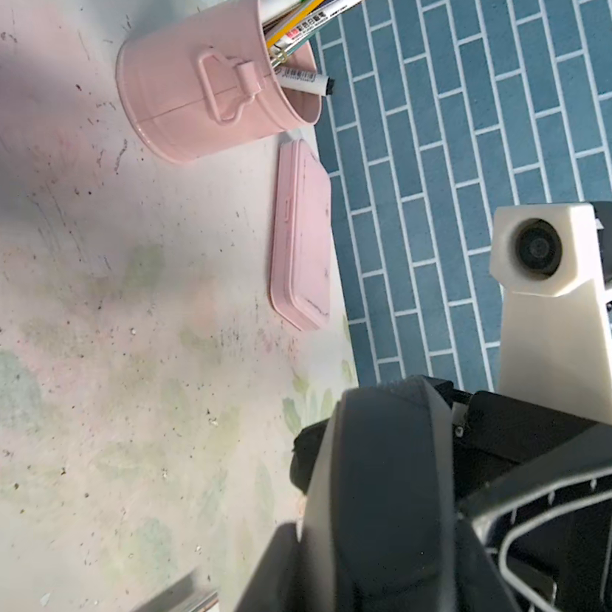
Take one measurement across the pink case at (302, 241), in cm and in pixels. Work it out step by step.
Actual size ≈ 19.8 cm
Edges: (298, 328), (307, 142)
Size in pixels = √((307 - 298)² + (328 - 142)²) = 186 px
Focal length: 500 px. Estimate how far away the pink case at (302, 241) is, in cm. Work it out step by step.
Depth = focal length · actual size / size in pixels = 500 · 19.8 / 186 = 53.2 cm
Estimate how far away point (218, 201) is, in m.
0.433
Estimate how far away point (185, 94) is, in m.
0.329
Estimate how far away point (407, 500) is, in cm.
7.6
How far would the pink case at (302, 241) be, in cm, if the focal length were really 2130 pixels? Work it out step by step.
Depth = focal length · actual size / size in pixels = 2130 · 19.8 / 186 = 226.7 cm
